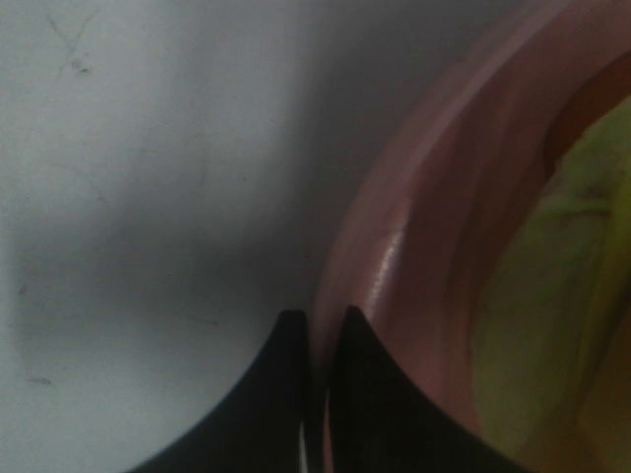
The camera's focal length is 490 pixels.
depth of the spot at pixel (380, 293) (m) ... 0.128
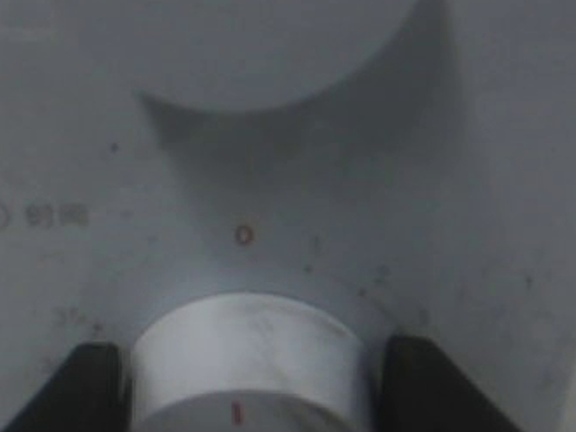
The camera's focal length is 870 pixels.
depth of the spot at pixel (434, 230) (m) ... 0.113
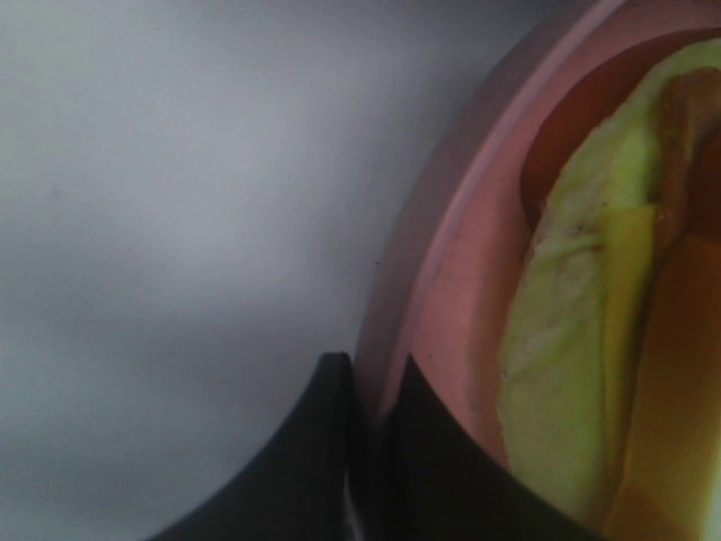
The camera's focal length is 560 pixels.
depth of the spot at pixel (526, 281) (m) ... 0.124
